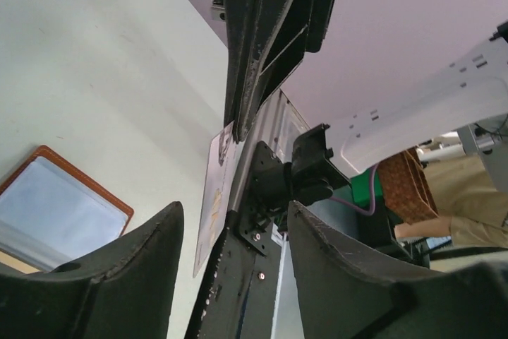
I need the distance from the fingertips to the card holder seen at x=50, y=215.
A: 6.6 cm
B: 10.8 cm
C: 17.6 cm
Answer:
C: 17.6 cm
How big is the gap between the gripper tips and the thin card seen at x=222, y=159?
A: 2.6 cm
B: 1.2 cm
Answer:
A: 2.6 cm
